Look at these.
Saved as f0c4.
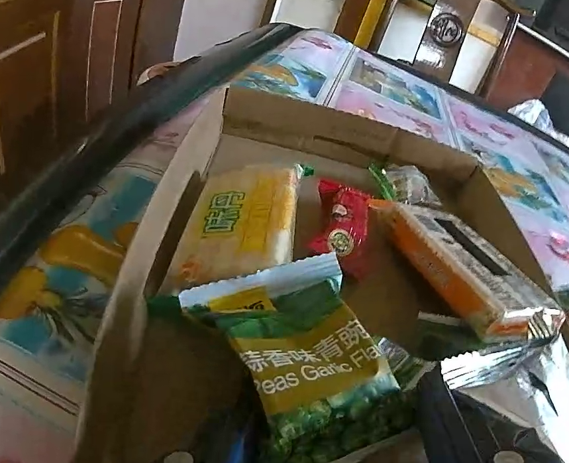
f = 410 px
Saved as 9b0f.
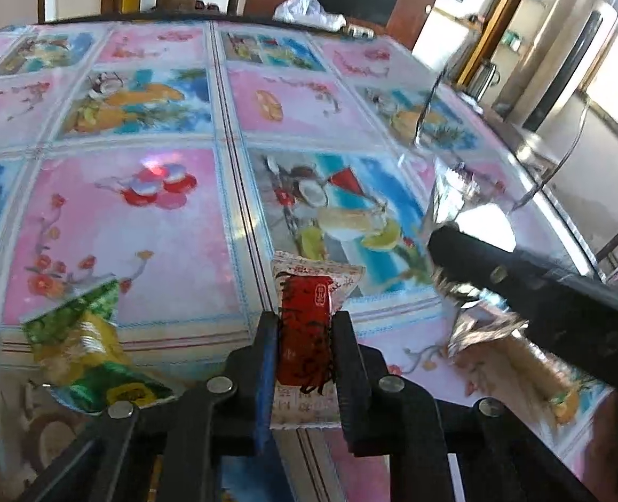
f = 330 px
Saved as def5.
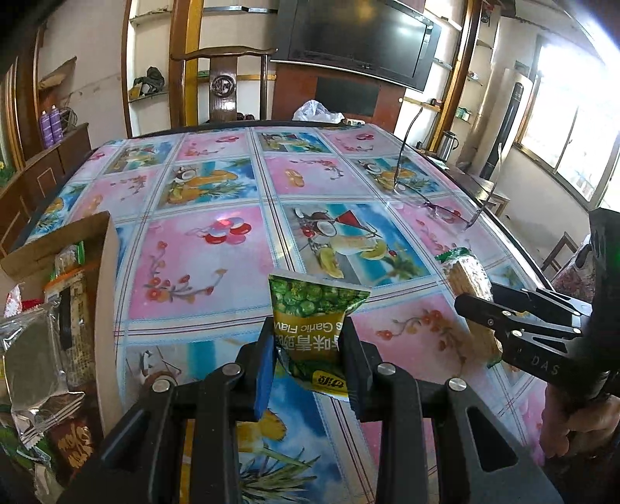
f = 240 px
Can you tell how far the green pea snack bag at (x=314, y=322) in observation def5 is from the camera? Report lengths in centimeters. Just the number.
10.7
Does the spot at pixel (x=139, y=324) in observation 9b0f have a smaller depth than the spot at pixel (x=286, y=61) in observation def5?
Yes.
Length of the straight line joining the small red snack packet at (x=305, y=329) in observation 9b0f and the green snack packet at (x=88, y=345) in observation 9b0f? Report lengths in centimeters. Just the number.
7.9
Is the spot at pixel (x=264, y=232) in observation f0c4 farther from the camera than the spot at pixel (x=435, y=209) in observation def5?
No.
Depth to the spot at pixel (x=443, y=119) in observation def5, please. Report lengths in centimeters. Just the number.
172.6
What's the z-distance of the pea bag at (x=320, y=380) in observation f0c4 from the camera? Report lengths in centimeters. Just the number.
10.0
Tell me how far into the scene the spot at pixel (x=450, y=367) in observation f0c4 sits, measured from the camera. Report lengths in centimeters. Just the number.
10.4
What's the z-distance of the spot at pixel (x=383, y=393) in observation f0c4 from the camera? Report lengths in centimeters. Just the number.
9.8
